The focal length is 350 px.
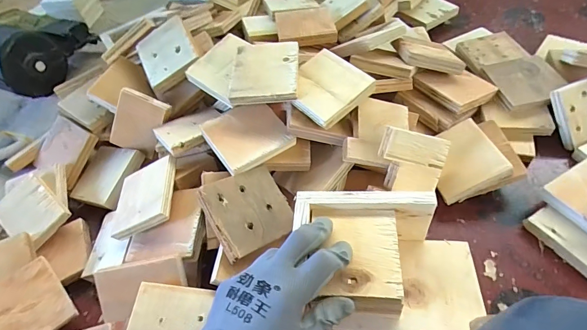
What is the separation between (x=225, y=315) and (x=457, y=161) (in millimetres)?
330

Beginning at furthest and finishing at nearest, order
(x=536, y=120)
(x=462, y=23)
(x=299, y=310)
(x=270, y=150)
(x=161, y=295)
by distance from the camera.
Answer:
(x=462, y=23) > (x=536, y=120) > (x=270, y=150) > (x=161, y=295) > (x=299, y=310)

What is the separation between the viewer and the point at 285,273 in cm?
28.5

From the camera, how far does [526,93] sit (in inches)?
18.98

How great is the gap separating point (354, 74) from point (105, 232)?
0.377 meters

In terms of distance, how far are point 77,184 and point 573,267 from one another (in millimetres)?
646

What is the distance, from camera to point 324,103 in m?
0.427

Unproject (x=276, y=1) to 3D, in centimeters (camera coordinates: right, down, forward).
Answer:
(-3.0, -29.0, 62.2)

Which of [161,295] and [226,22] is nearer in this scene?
[161,295]

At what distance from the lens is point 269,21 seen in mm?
590

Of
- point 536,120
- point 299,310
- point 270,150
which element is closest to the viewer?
point 299,310

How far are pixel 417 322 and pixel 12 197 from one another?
1.752 feet

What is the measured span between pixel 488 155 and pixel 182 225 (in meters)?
0.378

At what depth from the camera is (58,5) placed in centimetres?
84.1

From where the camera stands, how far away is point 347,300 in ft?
1.033

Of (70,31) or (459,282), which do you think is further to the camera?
(70,31)

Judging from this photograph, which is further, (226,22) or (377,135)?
(226,22)

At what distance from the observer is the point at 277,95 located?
421mm

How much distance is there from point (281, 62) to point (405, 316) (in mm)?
327

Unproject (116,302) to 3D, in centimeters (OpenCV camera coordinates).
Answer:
(-18.3, 14.2, 36.4)

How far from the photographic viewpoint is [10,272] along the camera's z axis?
15.87 inches

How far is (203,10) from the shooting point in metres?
0.589

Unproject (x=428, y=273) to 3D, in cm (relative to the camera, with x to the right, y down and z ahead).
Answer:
(14.7, 11.8, 38.3)
